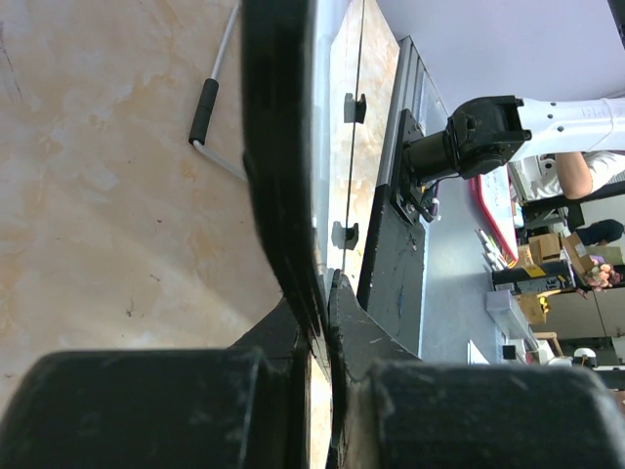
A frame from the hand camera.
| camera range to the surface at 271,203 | 5 centimetres. |
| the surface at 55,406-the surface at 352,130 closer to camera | The surface at 55,406. |
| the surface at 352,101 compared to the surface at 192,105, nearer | The surface at 192,105. |
